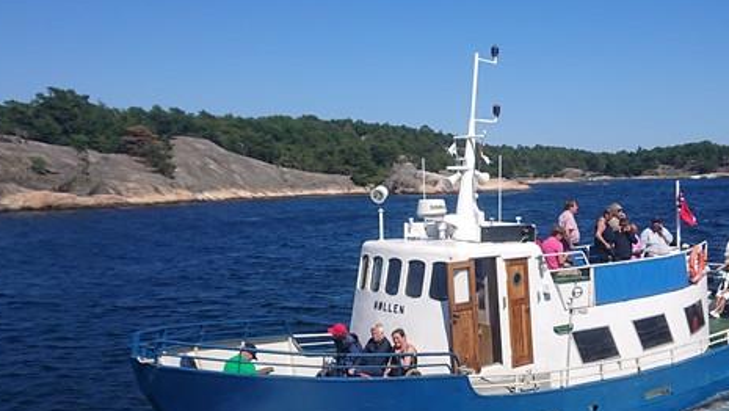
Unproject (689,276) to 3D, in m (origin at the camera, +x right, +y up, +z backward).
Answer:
(7.31, -1.60, -15.40)

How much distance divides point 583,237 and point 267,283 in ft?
69.8

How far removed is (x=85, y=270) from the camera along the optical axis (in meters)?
38.6

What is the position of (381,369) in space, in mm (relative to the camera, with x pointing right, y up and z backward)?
(285, -2589, -11258)

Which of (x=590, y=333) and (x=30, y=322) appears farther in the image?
(x=30, y=322)

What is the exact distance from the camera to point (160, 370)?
11158 millimetres

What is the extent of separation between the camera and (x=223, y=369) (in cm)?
1283

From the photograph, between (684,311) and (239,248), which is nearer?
(684,311)

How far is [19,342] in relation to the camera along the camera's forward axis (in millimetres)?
23635

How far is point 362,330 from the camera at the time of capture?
44.3ft

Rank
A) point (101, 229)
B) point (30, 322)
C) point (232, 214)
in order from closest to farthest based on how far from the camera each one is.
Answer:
point (30, 322), point (101, 229), point (232, 214)

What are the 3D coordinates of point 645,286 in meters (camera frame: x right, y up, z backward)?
(5.75, -1.65, -14.10)

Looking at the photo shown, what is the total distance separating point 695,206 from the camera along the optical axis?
74.5 metres

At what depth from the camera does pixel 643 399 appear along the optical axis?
1305 centimetres

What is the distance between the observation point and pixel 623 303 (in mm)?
13760

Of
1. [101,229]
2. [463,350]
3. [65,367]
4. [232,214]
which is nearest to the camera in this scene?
[463,350]

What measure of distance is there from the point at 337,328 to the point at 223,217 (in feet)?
208

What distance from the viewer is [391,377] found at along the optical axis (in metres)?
10.9

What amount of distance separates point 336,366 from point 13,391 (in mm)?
11421

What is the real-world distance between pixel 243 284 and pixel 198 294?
2.52 meters

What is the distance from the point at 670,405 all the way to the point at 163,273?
93.1ft

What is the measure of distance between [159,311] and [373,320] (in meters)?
16.7

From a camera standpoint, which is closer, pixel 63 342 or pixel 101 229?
pixel 63 342
